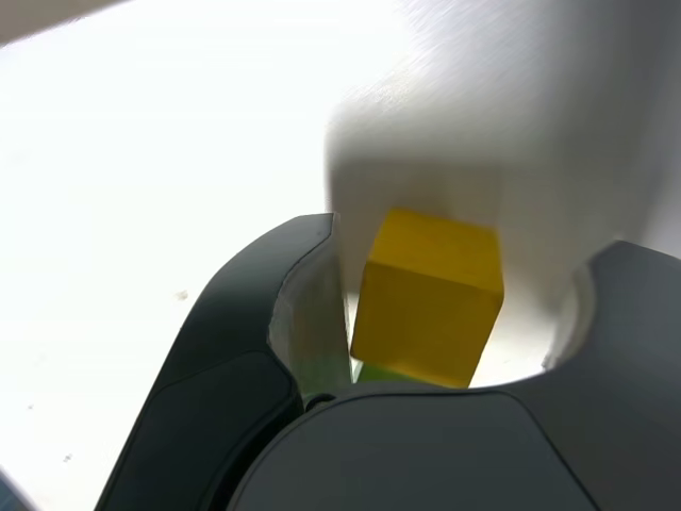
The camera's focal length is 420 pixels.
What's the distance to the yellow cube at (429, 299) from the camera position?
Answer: ~113 mm
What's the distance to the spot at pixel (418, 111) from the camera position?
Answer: ~134 mm
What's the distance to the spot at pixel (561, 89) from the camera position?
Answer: ~120 mm
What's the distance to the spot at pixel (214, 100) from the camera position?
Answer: ~152 mm
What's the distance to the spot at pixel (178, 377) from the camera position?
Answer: ~71 mm
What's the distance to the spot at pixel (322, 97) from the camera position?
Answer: ~140 mm
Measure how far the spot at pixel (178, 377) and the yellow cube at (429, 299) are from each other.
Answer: ~68 mm
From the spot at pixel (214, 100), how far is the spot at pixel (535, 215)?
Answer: ~121 mm
